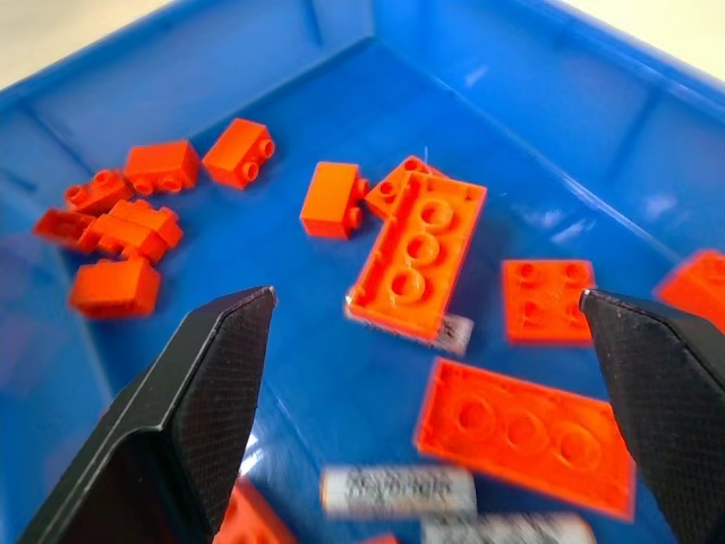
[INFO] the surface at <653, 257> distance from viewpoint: 16.9 cm.
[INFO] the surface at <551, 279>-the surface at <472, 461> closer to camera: The surface at <472, 461>.
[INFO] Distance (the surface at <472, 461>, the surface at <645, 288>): 9.4 cm.
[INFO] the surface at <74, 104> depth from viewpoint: 20.1 cm.
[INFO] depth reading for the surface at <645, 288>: 16.4 cm.
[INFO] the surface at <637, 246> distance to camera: 17.3 cm.
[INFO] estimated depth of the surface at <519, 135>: 20.3 cm.
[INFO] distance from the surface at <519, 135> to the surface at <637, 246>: 7.0 cm.
